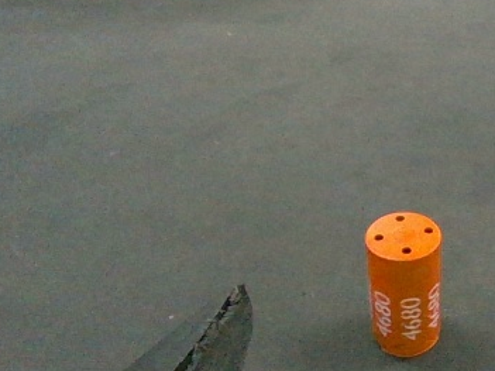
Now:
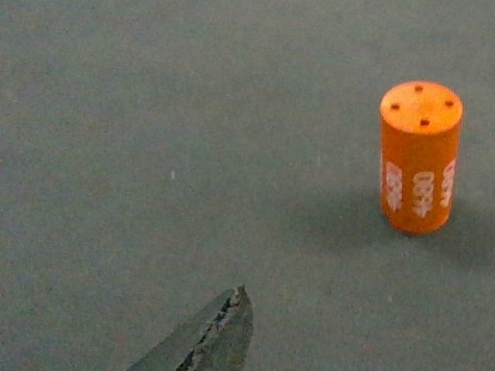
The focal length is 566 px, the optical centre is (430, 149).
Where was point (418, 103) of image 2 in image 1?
[399, 232]
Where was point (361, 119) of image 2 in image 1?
[351, 248]
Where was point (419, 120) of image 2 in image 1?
[402, 248]
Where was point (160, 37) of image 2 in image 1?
[158, 181]
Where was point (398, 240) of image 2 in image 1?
[390, 366]
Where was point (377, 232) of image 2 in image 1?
[369, 359]
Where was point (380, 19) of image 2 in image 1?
[365, 148]
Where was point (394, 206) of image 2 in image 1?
[384, 332]
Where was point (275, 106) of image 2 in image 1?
[269, 240]
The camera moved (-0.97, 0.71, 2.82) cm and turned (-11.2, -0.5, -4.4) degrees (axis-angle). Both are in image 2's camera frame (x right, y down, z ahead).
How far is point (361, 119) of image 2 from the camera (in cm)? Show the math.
In image 1: (351, 248)
Lens distortion: small
With the camera's turn undone = (351, 248) rotated by (11.2, 0.5, 4.4) degrees = (354, 130)
Parallax in y = 130 - 119 = 11 px
Pixels from centre = 130 - 149 = -19 px
Depth = (focal length · move down - pixels from centre · move ahead) / parallax = (566 · 0.71 - (-19) · 2.82) / 11 = (401.86 - (-53.58)) / 11 = 455.44 / 11 = 41.4 cm
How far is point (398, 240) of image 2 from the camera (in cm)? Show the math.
In image 1: (390, 366)
Lens distortion: small
With the camera's turn undone = (390, 366) rotated by (11.2, 0.5, 4.4) degrees = (385, 243)
Parallax in x = 385 - 398 = -13 px
Pixels from centre = 385 - 430 = -45 px
Depth = (focal length · move right - pixels from centre · move ahead) / parallax = (566 · (-0.97) - (-45) · 2.82) / (-13) = (-549.02 - (-126.9)) / (-13) = -422.12 / (-13) = 32.5 cm
